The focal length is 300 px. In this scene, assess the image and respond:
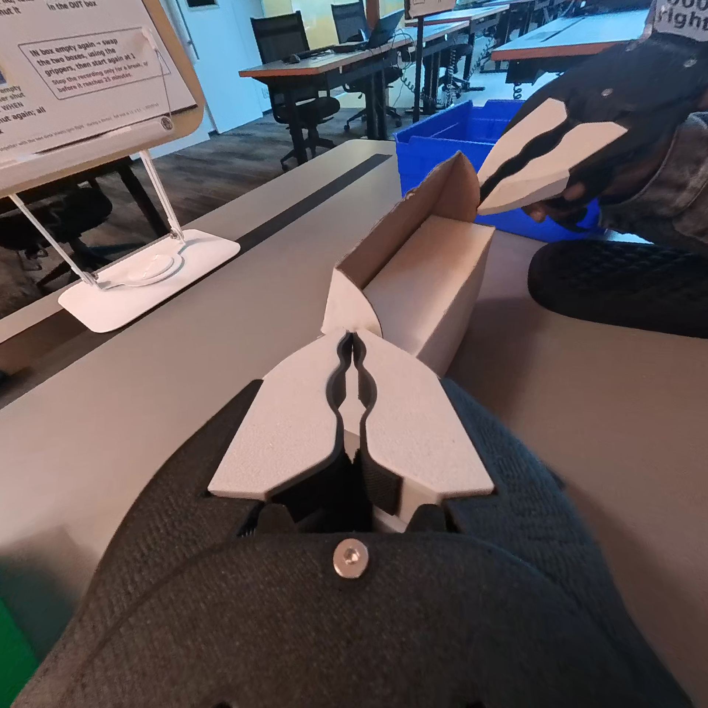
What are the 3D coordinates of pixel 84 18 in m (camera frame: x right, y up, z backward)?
(-0.268, 0.333, -0.295)

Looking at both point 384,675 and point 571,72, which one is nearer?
point 384,675

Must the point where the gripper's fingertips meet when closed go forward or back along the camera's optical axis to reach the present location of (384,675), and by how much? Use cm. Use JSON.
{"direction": "back", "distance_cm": 10.5}

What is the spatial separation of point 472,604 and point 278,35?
144.68 inches

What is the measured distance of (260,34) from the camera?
7.899 feet

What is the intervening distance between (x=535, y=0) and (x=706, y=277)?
577.2cm

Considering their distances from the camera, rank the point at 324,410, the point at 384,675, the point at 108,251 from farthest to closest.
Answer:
the point at 108,251
the point at 324,410
the point at 384,675

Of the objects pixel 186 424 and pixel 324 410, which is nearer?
pixel 324 410

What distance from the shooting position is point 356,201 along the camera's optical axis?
0.534 meters

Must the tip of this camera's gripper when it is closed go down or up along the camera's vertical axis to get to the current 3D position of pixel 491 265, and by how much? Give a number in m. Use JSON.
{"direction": "up", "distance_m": 0.099}

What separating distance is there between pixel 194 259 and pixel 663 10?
51.5 centimetres

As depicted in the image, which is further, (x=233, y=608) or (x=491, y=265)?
(x=491, y=265)

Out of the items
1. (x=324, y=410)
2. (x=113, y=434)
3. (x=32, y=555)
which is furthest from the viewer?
(x=113, y=434)

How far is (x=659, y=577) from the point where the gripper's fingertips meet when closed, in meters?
0.213

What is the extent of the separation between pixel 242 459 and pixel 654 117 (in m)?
0.296

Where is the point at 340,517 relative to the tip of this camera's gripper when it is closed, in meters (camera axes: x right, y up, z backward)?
(-0.008, -0.119, -0.055)

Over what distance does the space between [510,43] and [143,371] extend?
2.072 meters

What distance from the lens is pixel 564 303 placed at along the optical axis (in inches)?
11.42

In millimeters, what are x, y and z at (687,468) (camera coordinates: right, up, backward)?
(218, -75, -194)

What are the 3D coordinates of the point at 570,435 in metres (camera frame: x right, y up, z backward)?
(0.158, -0.059, -0.217)

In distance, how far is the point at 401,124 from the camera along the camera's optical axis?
3.436 m

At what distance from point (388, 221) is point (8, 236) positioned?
6.741 ft

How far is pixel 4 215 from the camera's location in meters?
1.314

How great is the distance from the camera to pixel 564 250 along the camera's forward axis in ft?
1.092

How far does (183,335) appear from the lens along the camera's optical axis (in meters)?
0.343

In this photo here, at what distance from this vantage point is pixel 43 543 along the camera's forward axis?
208 mm

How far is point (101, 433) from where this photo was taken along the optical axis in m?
0.264
